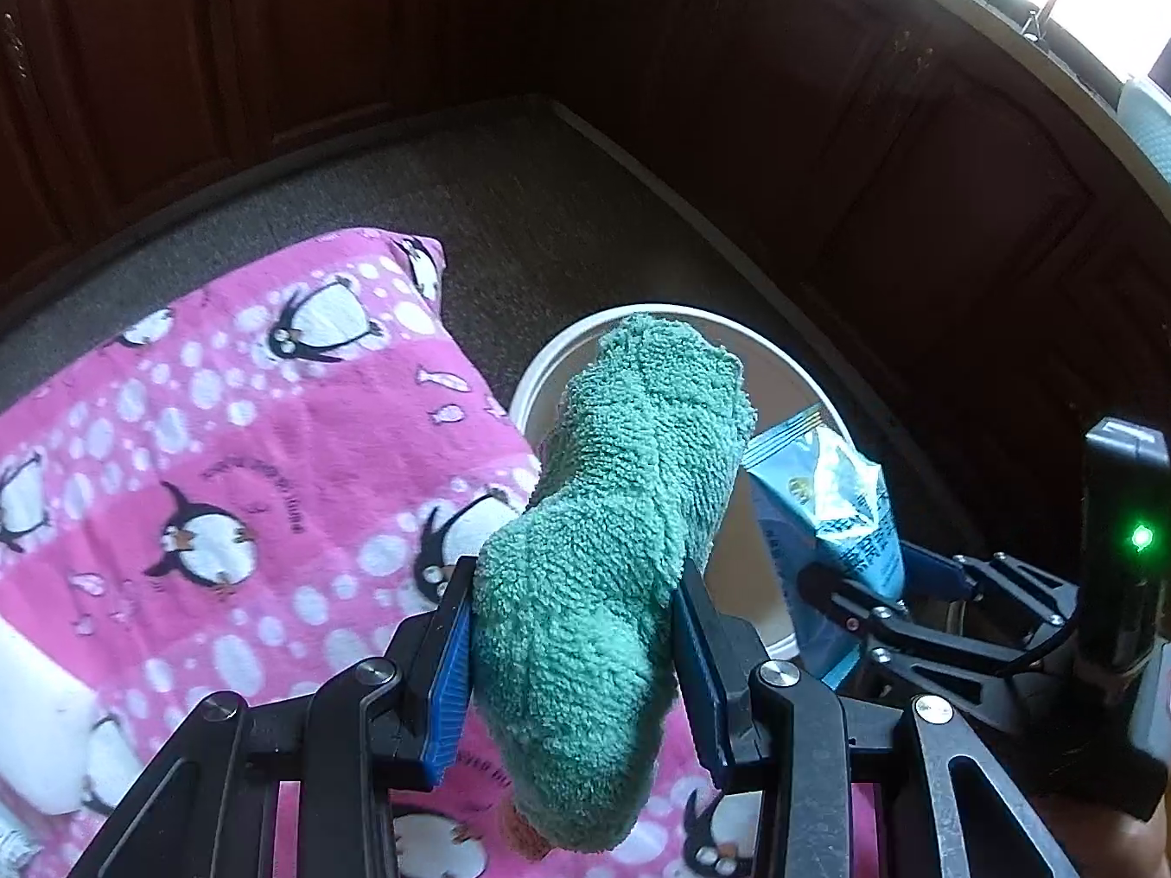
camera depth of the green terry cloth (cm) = 10
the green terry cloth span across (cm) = 4
